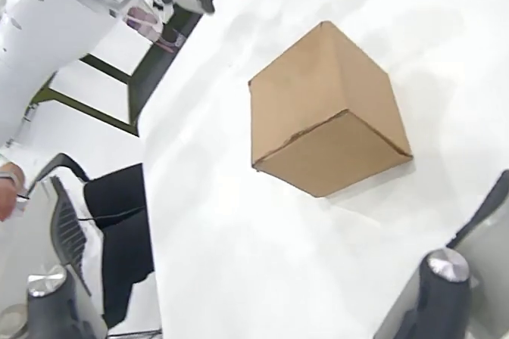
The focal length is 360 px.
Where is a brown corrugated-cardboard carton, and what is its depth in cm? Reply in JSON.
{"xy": [326, 122], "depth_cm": 21.8}
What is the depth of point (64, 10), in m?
0.400
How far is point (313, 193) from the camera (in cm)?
29.1
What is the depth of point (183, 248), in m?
0.440
